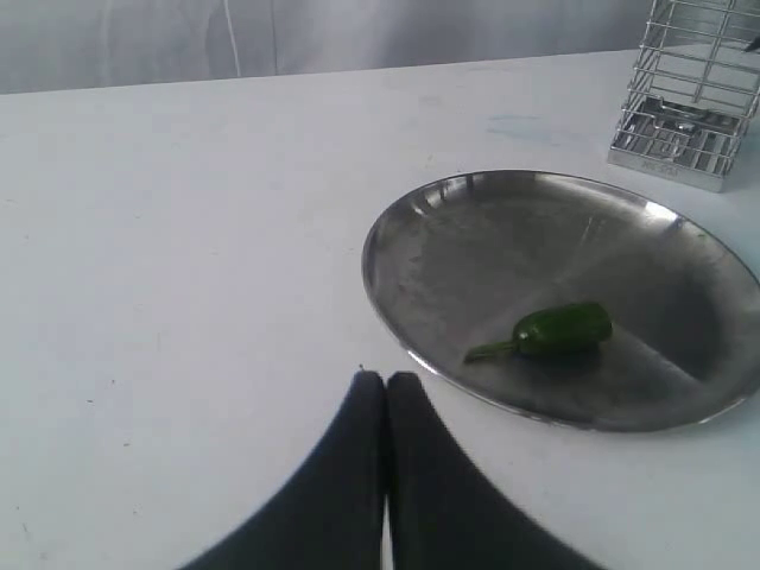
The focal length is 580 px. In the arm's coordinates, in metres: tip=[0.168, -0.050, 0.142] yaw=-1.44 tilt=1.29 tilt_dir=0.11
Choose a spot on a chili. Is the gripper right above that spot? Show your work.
Chili: at (558, 330)
Where the gripper would land: below the picture
Gap right in the picture ≈ 0.107 m
Gap up in the picture ≈ 0.162 m
Picture right, in the arm's axes = (cos(yaw), sin(yaw)) = (cos(-1.44), sin(-1.44)) = (0.130, -0.991)
Picture up, in the arm's axes = (-sin(yaw), cos(yaw)) = (0.991, 0.130)
Move = gap right · picture right + gap up · picture up = 0.107 · (0.130, -0.991) + 0.162 · (0.991, 0.130) = (0.174, -0.085) m
Goal = tip + move = (0.168, -0.050) + (0.174, -0.085) = (0.342, -0.135) m
Distance to move = √(0.174² + (-0.085)²) = 0.194 m
Lined up (within 0.02 m)? 0.194 ≥ 0.02, so no
